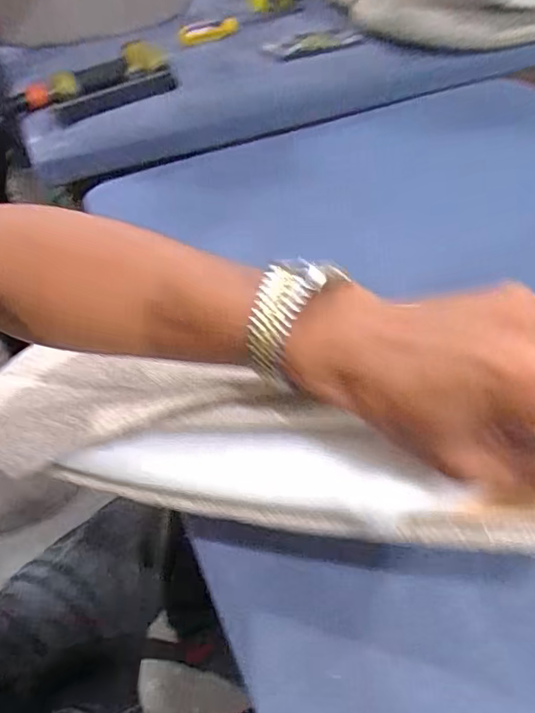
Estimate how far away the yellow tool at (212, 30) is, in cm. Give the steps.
Edges: (178, 37), (238, 24)
Physical size across the line of sight ~ 11.3 cm
Size in the image = sqrt((238 - 178)**2 + (37 - 24)**2) = 61 px
Focal length ~ 530 px
Depth = focal length * physical size / size in the image = 530 * 11.3 / 61 = 98.2 cm
